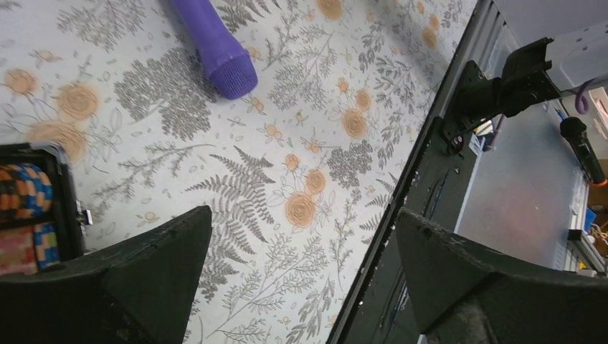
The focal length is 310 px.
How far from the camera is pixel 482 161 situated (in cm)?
57.6

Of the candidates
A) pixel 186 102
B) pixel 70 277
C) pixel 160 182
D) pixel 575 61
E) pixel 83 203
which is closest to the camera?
pixel 70 277

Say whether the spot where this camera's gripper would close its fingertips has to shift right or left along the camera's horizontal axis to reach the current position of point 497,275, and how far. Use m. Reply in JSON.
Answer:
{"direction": "right", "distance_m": 0.047}

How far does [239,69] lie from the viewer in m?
0.298

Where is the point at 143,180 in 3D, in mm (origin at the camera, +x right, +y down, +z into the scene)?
(-149, 5, 281)

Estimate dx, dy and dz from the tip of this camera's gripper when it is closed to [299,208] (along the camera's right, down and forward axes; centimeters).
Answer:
(-0.5, 2.0, 21.4)

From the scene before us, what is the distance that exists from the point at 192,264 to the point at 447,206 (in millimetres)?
469

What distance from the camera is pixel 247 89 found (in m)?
0.313

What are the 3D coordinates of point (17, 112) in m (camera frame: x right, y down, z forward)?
(-0.228, -0.050, 0.241)

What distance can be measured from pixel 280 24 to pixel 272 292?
31.9 centimetres

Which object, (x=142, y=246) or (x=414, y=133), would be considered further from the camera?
(x=414, y=133)

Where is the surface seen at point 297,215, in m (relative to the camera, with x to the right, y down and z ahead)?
(-0.010, 0.047, 0.360)

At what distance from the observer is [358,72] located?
441mm

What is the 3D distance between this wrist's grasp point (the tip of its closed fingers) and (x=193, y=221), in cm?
4.9

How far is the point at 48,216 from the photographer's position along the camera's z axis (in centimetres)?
21.7

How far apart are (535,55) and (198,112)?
1.546 feet

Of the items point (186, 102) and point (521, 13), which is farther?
point (521, 13)

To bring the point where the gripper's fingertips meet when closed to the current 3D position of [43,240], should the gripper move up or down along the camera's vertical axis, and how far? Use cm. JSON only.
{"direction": "down", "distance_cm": 2.5}

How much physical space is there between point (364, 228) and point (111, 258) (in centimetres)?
35.5

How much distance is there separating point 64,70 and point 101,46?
0.125 feet

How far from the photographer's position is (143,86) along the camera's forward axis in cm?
29.2

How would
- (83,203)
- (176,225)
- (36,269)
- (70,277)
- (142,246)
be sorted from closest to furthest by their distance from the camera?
(70,277), (142,246), (176,225), (36,269), (83,203)

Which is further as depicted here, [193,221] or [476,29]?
[476,29]

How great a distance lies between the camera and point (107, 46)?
0.280 meters

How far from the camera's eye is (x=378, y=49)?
47.0 centimetres

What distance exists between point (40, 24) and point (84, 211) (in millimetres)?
167

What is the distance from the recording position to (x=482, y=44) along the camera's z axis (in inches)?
25.08
